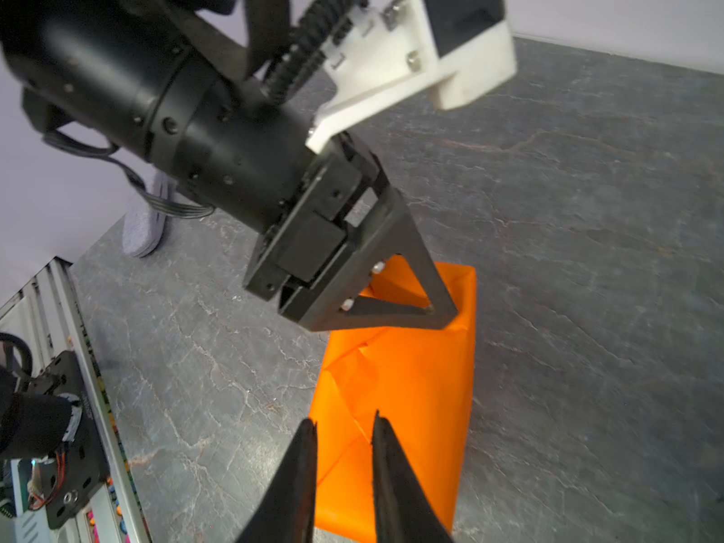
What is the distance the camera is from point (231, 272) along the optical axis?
0.396 metres

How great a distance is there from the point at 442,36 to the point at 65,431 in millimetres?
507

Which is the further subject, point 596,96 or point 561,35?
point 561,35

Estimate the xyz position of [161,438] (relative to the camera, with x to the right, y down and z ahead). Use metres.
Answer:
(-0.221, 0.171, 0.327)

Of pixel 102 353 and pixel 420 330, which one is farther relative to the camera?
pixel 102 353

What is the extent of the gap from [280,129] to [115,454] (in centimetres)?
41.0

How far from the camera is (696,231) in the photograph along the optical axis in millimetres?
277

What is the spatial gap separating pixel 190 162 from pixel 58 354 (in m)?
0.489

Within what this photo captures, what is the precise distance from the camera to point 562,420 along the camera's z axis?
248 mm

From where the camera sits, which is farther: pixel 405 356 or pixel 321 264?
pixel 405 356

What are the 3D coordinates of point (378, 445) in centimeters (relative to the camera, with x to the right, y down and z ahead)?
(0.4, 4.3, 8.3)

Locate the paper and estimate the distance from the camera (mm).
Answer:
(412,376), 159 mm

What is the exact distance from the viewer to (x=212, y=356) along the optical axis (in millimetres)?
352

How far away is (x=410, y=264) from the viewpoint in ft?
0.437

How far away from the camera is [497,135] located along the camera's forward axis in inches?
14.63

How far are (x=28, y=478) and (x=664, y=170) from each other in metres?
0.760

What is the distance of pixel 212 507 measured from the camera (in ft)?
0.937

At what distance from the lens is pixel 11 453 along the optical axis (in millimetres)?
295
